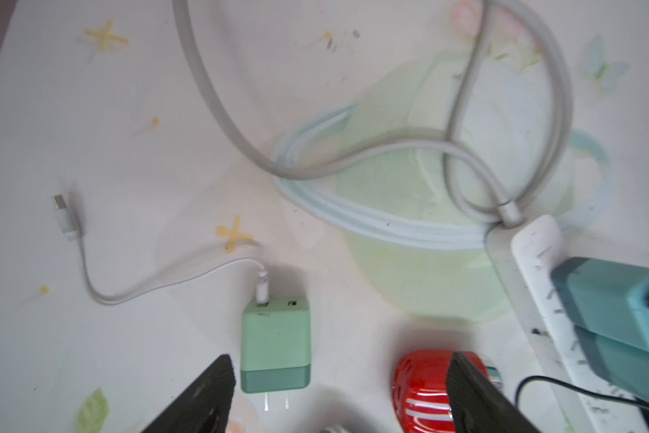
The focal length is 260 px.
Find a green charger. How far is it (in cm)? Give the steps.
Position in the image: (275, 323)
Edges: (241, 346), (310, 344)
Apparent span = sqrt((310 - 241)^2 + (346 - 344)^2) = 69 px
Physical span: about 3.9 cm
Distance from the camera = focal length * physical span / apparent span = 260 * 3.9 / 69 = 14.7 cm
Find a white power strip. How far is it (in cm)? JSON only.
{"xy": [526, 251], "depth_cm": 17.9}
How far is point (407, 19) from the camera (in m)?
0.19
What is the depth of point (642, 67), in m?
0.23
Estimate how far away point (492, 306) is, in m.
0.20
